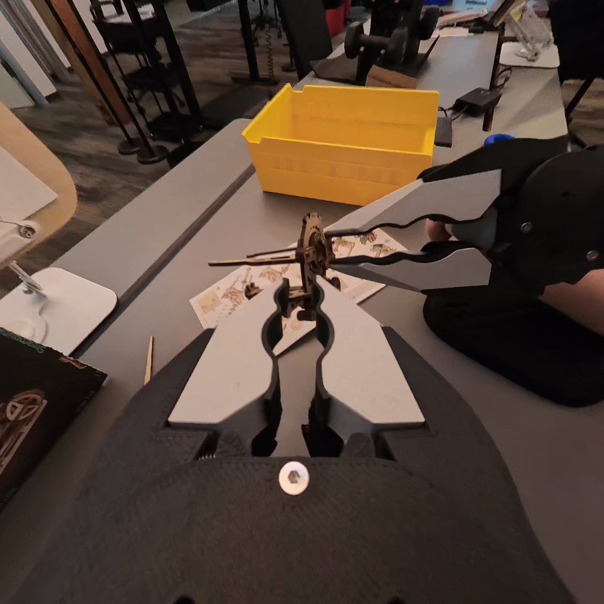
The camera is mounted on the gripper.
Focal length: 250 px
<question>Work out whether the grey table seen at (163, 228) or point (1, 498) is the more distant one. Use a full sentence.</question>
<answer>When the grey table seen at (163, 228) and point (1, 498) are compared by camera distance, the farther is the grey table seen at (163, 228).</answer>
<question>What's the camera's distance to the thin wooden stick seen at (148, 359)? Use a full sentence.</question>
<answer>Measured from the camera, the thin wooden stick seen at (148, 359) is 29.9 centimeters away.</answer>
<question>The toothed wooden wheel seen at (312, 242): more than 40 centimeters from the lens or not? (yes/no)</question>
<answer>No</answer>
<question>the depth at the printed instruction sheet seen at (228, 300)? Use a full sentence.</question>
<answer>The camera depth at the printed instruction sheet seen at (228, 300) is 33.8 centimeters.</answer>
<question>Quick one: depth of the black box seen at (32, 408)? Use a full sentence.</question>
<answer>The depth of the black box seen at (32, 408) is 22.7 centimeters.</answer>
<question>the depth at point (399, 304)? Use a full sentence.</question>
<answer>The camera is separated from point (399, 304) by 32.8 centimeters.</answer>
<question>how about point (200, 117), is it farther than 100 centimeters from the camera
(yes/no)</question>
<answer>Yes</answer>
